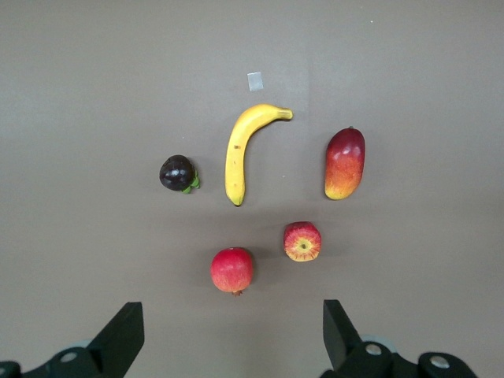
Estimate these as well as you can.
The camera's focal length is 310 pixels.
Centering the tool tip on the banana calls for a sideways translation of 0.02m to the right.
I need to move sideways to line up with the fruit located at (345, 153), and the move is 0.15m to the right.
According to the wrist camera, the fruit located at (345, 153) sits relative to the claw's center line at 0.10m up.
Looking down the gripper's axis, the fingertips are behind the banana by 0.36m.
